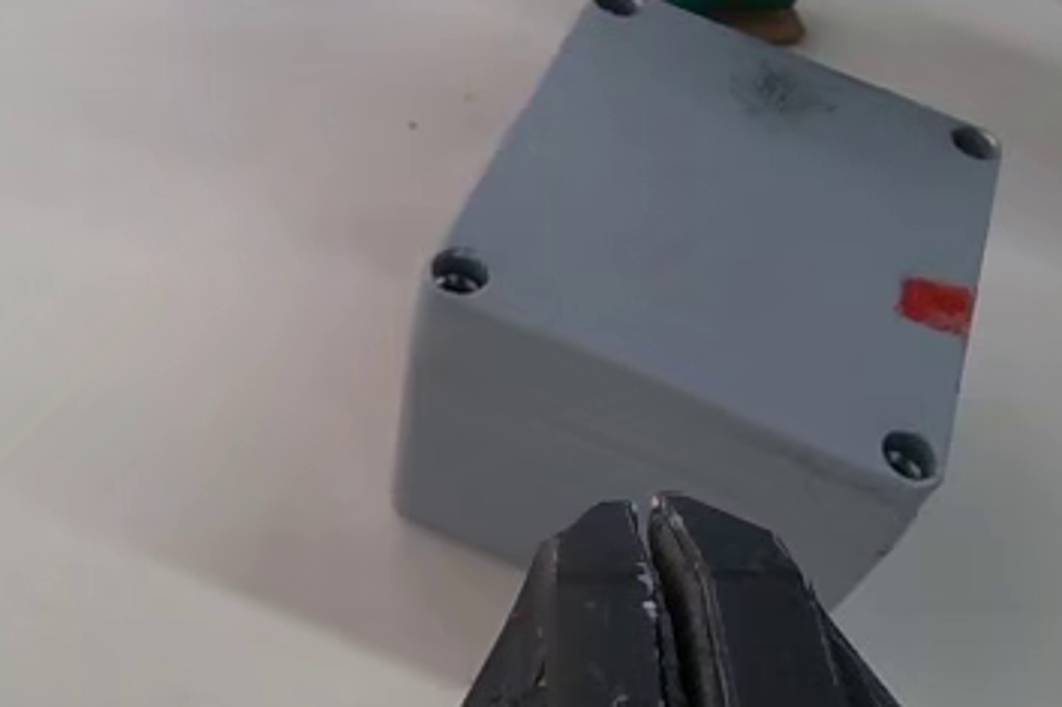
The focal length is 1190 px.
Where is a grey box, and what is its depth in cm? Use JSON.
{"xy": [702, 278], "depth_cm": 15.9}
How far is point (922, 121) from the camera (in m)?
0.189
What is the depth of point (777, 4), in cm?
28.5
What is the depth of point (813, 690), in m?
0.068
